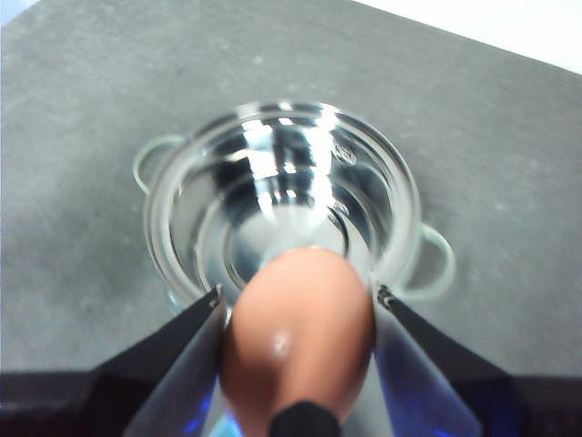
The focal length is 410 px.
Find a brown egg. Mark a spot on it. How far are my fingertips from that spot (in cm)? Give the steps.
Where the fingertips would meet: at (297, 296), depth ≈ 13.4 cm
Brown egg: at (300, 337), depth ≈ 10.2 cm
Forward = object depth - fingertip depth = 10.2 - 13.4 = -3.2 cm
Right of the fingertips ≈ 0.1 cm
Down from the fingertips ≈ 0.4 cm
Distance = √(forward² + right² + down²) = √((-3.2)² + 0.1² + 0.4²) = 3.2 cm
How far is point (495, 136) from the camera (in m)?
0.556
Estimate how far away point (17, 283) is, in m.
0.473
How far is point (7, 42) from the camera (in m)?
0.685
